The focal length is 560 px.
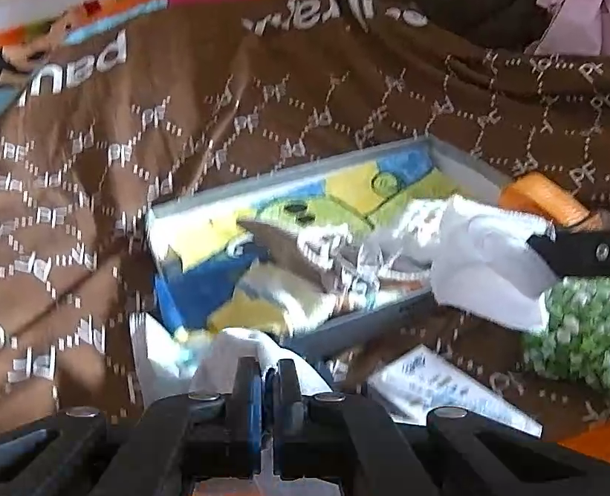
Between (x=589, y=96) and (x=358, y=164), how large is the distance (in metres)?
0.315

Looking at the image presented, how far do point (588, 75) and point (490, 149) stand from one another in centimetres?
15.9

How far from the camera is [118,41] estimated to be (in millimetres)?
774

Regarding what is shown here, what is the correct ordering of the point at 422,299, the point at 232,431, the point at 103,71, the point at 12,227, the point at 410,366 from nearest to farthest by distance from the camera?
the point at 232,431 < the point at 410,366 < the point at 422,299 < the point at 12,227 < the point at 103,71

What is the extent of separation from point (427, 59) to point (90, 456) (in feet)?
2.502

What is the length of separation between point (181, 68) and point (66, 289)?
1.342 feet

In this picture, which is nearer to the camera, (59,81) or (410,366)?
(410,366)

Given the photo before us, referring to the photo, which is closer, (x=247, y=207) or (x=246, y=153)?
(x=247, y=207)

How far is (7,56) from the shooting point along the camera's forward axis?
0.932 meters

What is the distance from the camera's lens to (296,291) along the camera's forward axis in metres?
0.402

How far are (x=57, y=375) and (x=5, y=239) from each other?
0.193m

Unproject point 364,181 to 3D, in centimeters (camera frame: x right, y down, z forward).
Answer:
(6.8, -7.5, 63.1)

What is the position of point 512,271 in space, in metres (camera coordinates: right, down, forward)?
(0.084, 0.009, 0.214)

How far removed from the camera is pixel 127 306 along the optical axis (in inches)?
18.48

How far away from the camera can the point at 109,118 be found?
681mm

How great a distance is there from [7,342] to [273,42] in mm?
592

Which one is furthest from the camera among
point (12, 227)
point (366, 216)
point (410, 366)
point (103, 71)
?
point (103, 71)

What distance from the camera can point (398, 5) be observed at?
0.816 m

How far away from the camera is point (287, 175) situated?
0.620 meters

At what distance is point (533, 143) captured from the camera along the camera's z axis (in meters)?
0.628

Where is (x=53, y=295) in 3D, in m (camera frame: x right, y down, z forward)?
(-0.214, 0.041, 0.439)

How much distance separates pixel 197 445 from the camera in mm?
94

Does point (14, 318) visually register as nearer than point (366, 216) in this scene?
Yes
